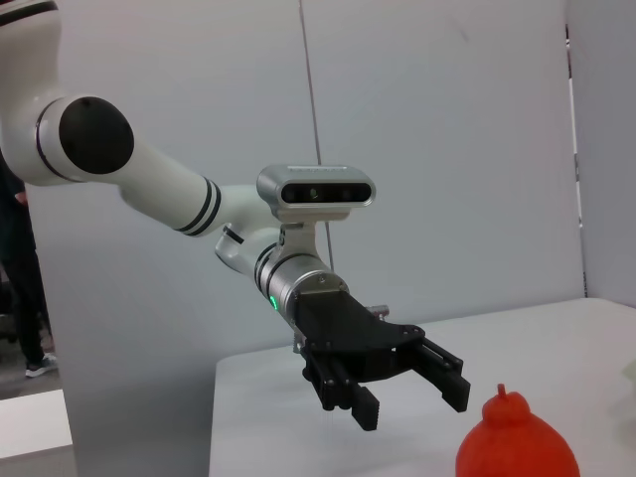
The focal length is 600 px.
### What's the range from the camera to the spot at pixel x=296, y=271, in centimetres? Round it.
53

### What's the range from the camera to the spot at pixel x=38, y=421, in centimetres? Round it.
102

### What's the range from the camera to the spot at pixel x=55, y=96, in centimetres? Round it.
49

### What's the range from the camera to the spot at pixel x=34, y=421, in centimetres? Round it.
102

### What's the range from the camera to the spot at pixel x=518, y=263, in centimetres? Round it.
95

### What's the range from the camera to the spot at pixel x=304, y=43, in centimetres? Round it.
84

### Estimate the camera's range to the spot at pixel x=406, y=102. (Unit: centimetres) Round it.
88

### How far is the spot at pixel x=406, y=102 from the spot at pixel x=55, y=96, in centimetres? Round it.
52

